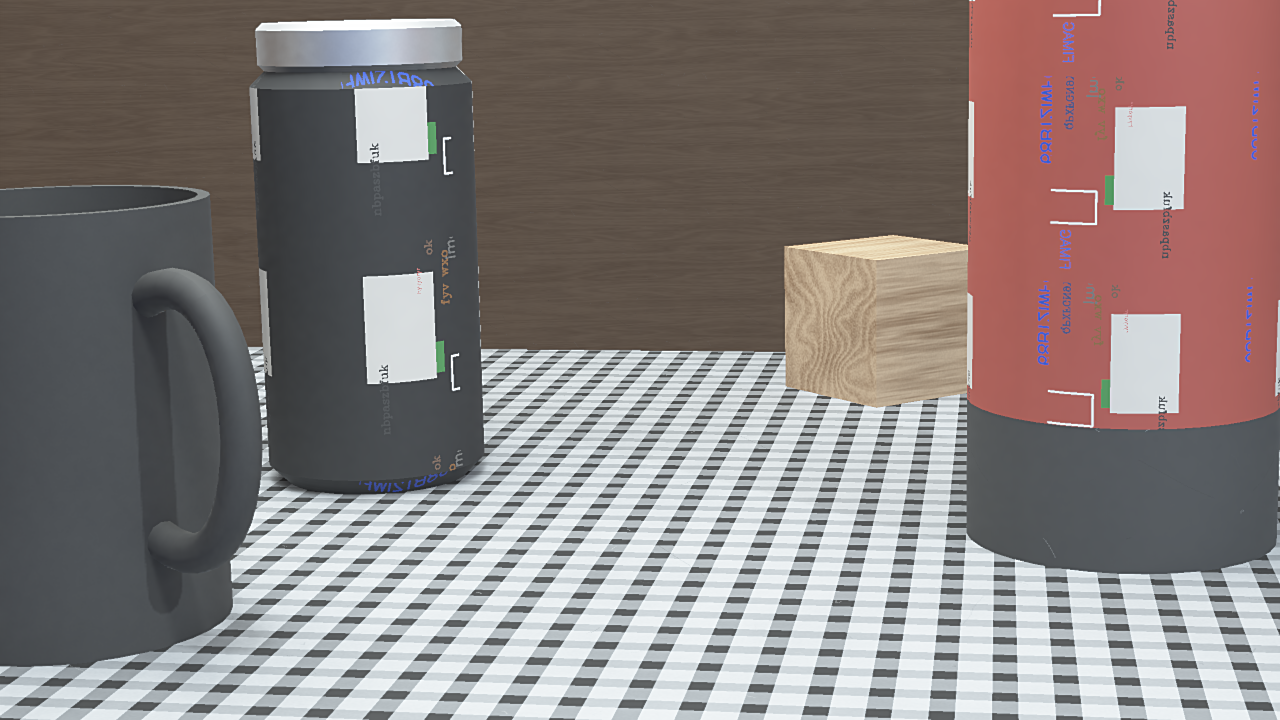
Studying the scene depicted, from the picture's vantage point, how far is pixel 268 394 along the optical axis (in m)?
0.684

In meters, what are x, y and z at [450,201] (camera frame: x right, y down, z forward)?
(-0.060, -0.050, 0.666)

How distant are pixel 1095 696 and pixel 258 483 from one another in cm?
19.9

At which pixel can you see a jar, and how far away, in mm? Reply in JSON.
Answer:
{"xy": [367, 254], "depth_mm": 654}

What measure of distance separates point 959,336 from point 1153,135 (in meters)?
0.273

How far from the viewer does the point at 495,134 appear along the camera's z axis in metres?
3.647

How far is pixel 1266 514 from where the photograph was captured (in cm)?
58.0

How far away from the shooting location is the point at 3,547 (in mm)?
501

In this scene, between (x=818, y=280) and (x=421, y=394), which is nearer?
(x=421, y=394)

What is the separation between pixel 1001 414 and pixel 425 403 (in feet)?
0.625

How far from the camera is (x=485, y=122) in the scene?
3644 mm

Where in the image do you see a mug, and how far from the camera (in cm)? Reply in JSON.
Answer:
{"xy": [118, 424], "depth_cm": 50.4}

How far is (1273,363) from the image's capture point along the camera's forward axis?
0.573 meters

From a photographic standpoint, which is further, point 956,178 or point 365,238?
point 956,178

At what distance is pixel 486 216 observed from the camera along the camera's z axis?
144.58 inches

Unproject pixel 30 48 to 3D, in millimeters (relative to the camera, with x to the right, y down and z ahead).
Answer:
(-1058, -541, 3633)

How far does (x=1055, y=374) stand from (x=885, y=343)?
229 millimetres

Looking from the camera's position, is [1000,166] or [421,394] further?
[421,394]

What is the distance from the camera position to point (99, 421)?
50.1 cm
